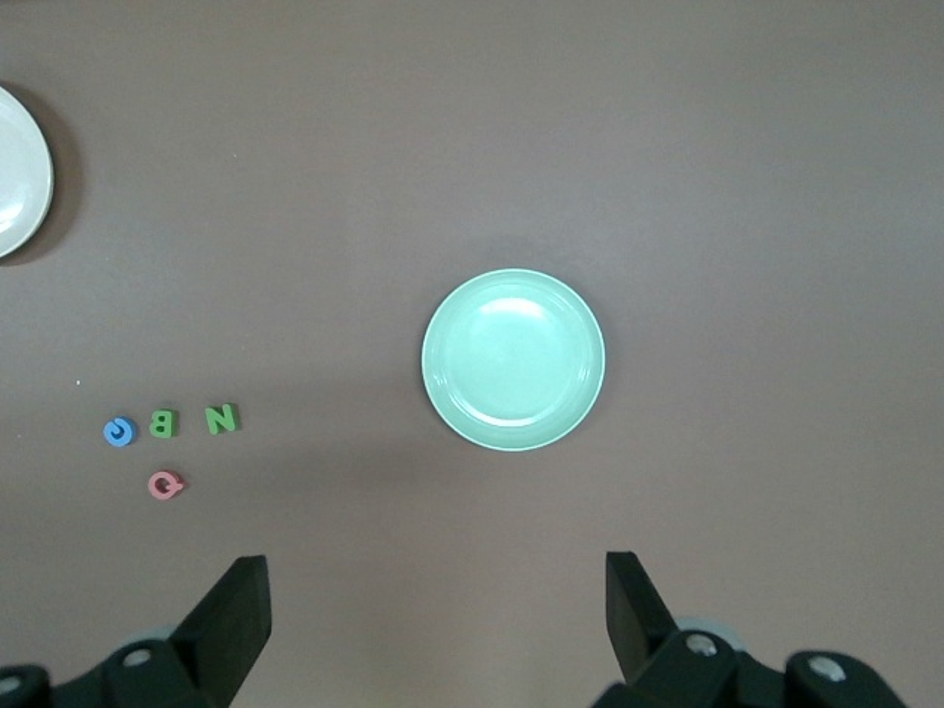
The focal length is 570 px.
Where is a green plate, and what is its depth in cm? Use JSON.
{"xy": [512, 345], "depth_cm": 63.8}
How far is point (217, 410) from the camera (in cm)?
64.5
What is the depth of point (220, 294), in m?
0.634
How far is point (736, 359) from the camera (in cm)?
64.3
